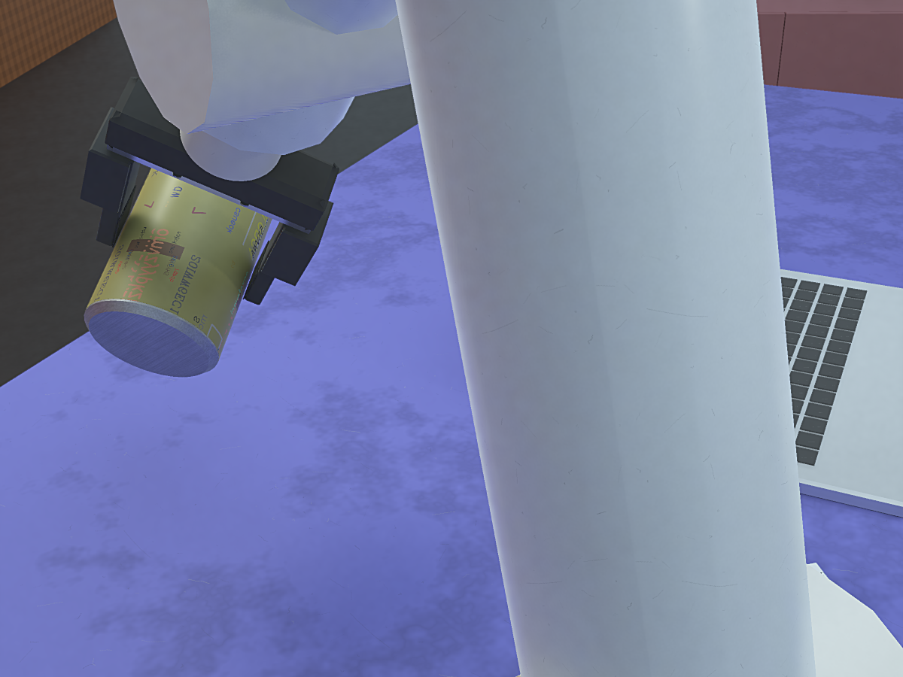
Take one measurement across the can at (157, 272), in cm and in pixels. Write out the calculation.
True size: about 7.2 cm
Edge pixels: (111, 253), (238, 307)
Size in pixels = sqrt((238 - 111)^2 + (307 - 253)^2) = 138 px
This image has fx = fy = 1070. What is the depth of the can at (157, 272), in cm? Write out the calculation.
Depth = focal length * true size / size in pixels = 1070 * 7.2 / 138 = 55.8 cm
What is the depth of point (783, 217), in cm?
106.3
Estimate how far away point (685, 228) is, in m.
0.226
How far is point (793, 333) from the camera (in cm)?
84.0
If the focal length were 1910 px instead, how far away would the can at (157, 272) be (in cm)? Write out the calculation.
Depth = focal length * true size / size in pixels = 1910 * 7.2 / 138 = 99.7 cm
